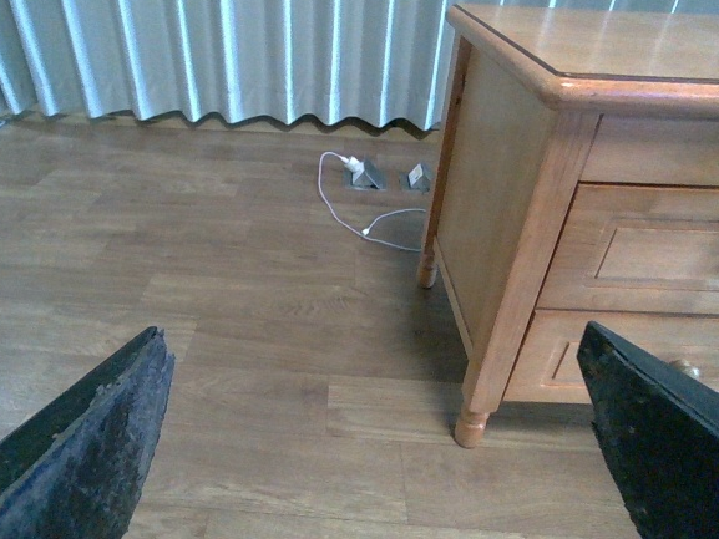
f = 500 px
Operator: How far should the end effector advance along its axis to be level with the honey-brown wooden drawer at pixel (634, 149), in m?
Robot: 0.331 m.
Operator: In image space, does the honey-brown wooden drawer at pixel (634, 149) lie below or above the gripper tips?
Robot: Above.
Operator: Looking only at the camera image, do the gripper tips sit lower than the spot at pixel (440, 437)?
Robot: No.
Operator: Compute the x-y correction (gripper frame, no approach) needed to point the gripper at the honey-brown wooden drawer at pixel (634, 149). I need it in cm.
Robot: Right: 26.3 cm; down: 7.0 cm.
